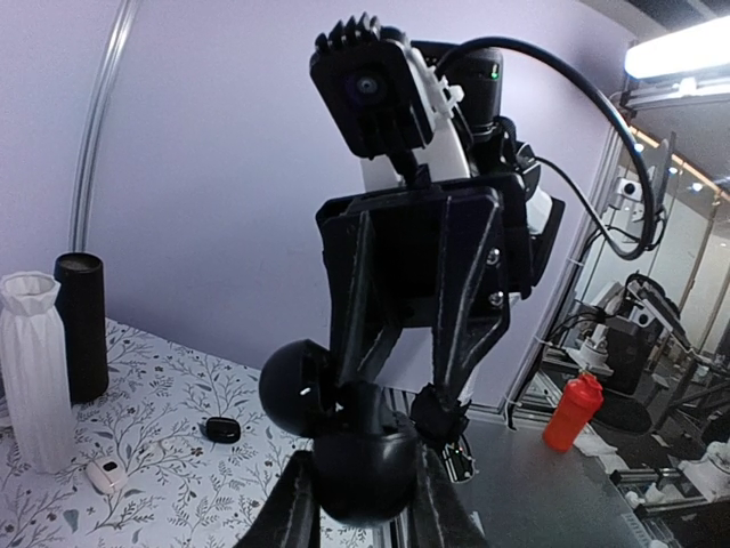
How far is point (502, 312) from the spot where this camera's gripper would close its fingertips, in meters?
0.102

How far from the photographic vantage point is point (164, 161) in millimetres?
669

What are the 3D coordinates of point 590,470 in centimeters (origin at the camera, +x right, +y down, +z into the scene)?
(48.7, 43.0, 65.5)

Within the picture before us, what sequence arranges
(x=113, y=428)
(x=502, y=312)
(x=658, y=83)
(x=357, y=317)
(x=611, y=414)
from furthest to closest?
(x=611, y=414)
(x=658, y=83)
(x=113, y=428)
(x=502, y=312)
(x=357, y=317)

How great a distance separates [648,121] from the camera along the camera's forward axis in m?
0.582

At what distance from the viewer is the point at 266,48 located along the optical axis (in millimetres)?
620

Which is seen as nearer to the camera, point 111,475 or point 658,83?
point 111,475

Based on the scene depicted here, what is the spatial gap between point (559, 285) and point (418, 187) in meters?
0.679

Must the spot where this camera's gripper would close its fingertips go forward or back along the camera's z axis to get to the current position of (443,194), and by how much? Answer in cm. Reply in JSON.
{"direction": "forward", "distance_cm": 7.2}

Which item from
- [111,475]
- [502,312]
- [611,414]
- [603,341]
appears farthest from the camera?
[611,414]

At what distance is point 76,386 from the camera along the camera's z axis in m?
0.445

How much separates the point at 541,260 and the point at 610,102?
1.462 ft

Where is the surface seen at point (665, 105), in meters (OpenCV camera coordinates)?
(0.525, -0.282, 0.489)

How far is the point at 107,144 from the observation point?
656 mm

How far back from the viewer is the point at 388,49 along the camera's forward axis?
11.7 centimetres

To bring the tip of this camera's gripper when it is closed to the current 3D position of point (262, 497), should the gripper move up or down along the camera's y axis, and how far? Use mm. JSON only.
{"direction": "down", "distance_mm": 246}

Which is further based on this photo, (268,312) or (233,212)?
(268,312)

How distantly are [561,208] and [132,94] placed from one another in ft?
2.611

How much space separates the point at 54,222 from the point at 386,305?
772mm

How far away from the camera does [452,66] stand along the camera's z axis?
7.65 inches

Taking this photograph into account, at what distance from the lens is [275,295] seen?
0.742m

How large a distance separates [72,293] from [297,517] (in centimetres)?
50.6

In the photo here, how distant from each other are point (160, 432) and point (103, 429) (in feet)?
0.283

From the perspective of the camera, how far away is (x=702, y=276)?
10.834 feet

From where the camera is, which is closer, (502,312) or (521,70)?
(502,312)

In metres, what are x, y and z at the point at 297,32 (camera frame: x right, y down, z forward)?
(-0.117, -0.430, 0.613)

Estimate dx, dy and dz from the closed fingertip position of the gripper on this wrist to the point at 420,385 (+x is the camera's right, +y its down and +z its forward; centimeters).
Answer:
(12.7, 20.1, 72.1)
